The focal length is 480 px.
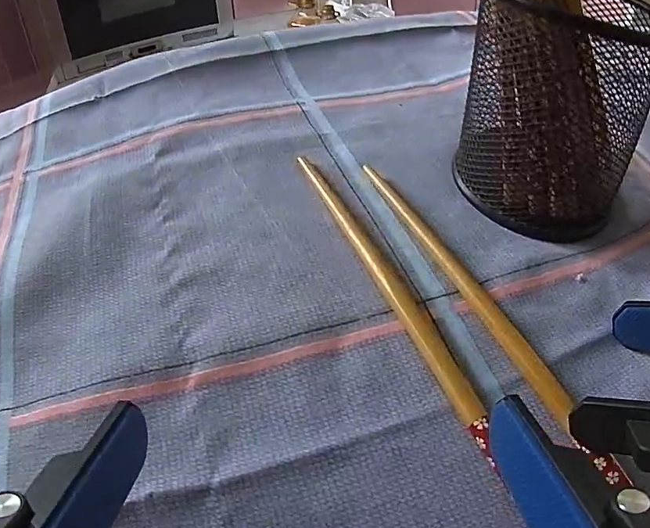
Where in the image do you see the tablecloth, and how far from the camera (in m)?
(158, 253), 0.185 m

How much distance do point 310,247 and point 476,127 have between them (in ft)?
0.282

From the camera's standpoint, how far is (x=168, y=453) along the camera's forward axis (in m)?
0.129

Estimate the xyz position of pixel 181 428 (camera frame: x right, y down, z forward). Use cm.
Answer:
(-4.3, 5.0, 13.5)

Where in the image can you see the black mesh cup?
(565,112)

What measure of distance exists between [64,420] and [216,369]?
2.14 inches

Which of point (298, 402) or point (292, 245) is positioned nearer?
point (298, 402)

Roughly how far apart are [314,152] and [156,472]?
16.1 centimetres

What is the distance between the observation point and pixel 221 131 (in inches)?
9.55

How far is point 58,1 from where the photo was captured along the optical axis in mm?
1736

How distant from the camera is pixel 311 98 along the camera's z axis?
26.7 centimetres

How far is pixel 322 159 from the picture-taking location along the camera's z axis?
0.226 metres

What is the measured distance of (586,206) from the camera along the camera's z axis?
0.588 feet

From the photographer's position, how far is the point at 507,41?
151 mm

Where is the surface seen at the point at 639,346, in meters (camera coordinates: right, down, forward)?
(0.114, 0.029, 0.146)

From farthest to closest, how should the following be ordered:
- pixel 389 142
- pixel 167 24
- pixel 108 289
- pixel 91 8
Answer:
pixel 167 24 → pixel 91 8 → pixel 389 142 → pixel 108 289

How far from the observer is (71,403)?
13.8 cm

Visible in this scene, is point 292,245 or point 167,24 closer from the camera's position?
point 292,245

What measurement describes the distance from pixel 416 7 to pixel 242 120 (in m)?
1.159
